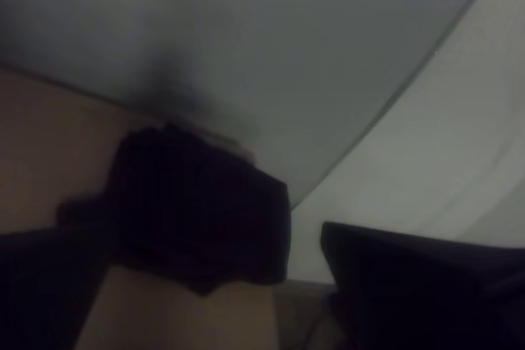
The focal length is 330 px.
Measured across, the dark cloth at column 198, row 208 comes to 0.279 meters.
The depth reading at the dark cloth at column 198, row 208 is 0.448 meters.
